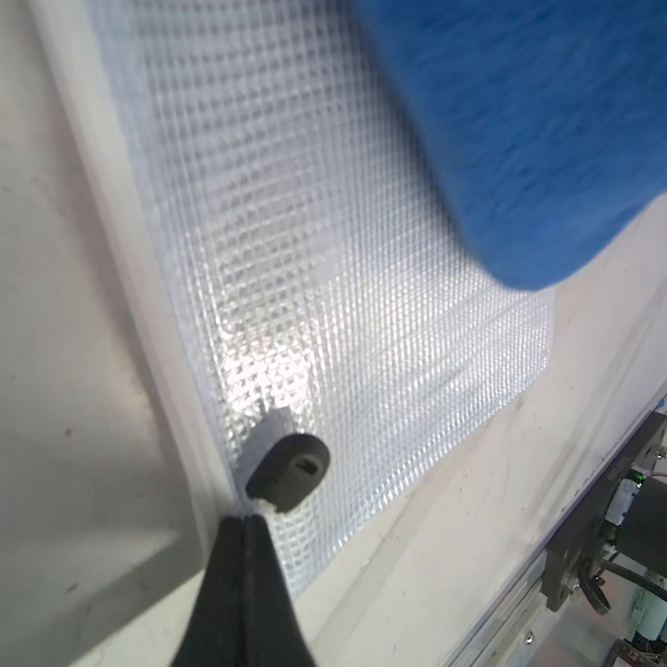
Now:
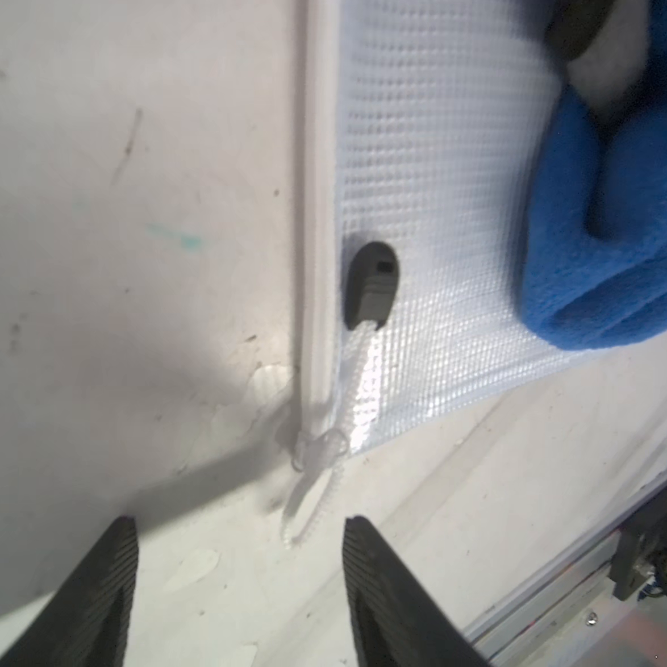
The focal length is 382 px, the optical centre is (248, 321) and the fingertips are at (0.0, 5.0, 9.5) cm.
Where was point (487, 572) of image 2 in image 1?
[420, 649]
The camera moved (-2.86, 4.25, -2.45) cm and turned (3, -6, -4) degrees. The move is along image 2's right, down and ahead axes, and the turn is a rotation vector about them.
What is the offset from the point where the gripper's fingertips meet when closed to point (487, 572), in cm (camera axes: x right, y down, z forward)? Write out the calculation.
Match in image 1: (420, 649)
Lens distortion: small
With the camera's turn undone = (420, 649) rotated by (-3, 6, 4) degrees = (454, 719)
Shift in y = 719 - 572 = 147 px
Pixels from centre = 719 - 321 = 398 px
Depth = (focal length * move down - pixels from centre * move ahead) / shift = (382 * 4.25 - 398 * (-2.45)) / 147 = (1623.5 - (-975.1)) / 147 = 2598.6 / 147 = 17.7 cm
Right of the camera ≈ 11.1 cm
Down from the camera ≈ 10.9 cm
From the fingertips = (right, down, depth) - fingertips = (11.1, 10.9, 17.7) - (0.0, 5.0, 9.5) = (11.1, 5.9, 8.2) cm
Would the fingertips close on that exact spot? no
